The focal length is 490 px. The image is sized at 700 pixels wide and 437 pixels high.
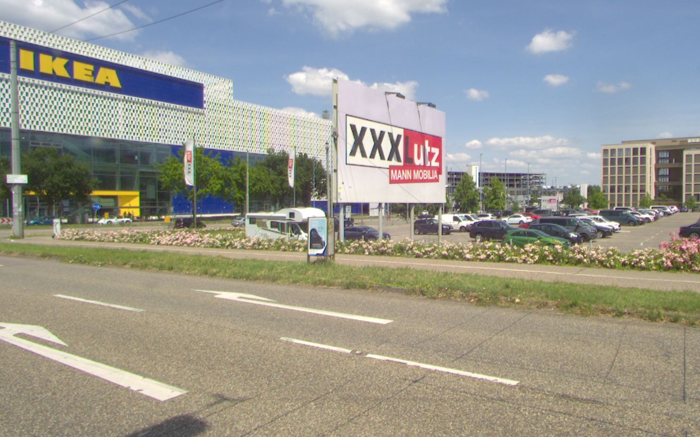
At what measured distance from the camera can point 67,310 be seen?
316 inches

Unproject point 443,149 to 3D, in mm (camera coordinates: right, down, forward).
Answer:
(4514, -3188, 23001)

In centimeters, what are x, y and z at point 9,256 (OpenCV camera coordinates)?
(-1230, 129, 1892)

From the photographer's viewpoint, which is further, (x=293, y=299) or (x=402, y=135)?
(x=402, y=135)

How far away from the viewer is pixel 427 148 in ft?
71.6

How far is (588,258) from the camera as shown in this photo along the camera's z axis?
12.0m

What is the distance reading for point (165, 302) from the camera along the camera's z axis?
8.62m

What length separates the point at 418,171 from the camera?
2128 cm

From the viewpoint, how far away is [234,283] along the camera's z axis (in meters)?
11.0

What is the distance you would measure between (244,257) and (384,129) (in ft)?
24.8

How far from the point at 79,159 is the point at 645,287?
87558 mm

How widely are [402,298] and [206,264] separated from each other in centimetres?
652

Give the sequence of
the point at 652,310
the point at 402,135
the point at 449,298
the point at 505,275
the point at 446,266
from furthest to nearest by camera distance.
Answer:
the point at 402,135, the point at 446,266, the point at 505,275, the point at 449,298, the point at 652,310

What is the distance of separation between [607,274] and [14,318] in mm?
11005

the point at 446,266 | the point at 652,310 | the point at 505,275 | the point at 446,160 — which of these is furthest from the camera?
the point at 446,160

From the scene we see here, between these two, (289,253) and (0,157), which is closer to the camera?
(289,253)

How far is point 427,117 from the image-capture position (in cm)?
2177

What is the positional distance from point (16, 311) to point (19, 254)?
45.1 ft

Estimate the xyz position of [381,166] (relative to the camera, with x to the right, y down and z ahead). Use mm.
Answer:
(1289, -1998, 19061)

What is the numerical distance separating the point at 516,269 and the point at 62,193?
81.9 meters

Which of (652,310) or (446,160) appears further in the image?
(446,160)

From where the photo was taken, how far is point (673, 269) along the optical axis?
1061 cm

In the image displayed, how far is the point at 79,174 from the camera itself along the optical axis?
76.1 m
